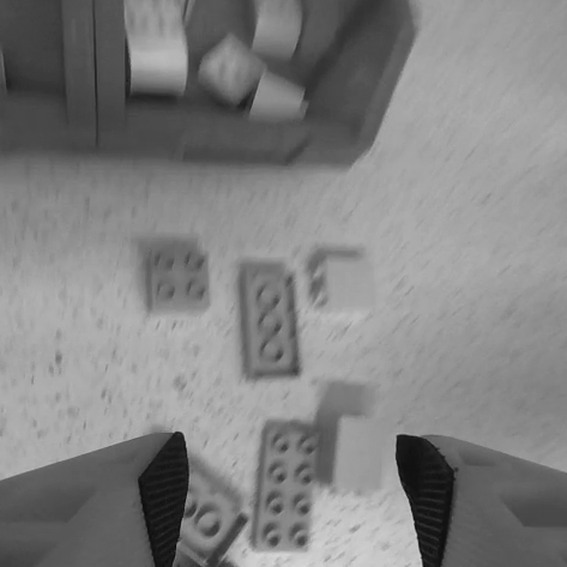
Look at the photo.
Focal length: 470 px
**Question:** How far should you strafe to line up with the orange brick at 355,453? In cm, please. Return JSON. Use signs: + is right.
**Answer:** {"right_cm": 3.2}

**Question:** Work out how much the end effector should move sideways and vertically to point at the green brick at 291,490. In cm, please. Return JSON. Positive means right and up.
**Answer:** {"right_cm": -0.3, "up_cm": -14.8}

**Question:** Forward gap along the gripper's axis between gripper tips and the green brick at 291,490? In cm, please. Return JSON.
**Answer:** {"estimate_cm": 11.3}

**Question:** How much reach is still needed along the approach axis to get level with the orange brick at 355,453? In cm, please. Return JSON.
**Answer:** {"estimate_cm": 12.0}

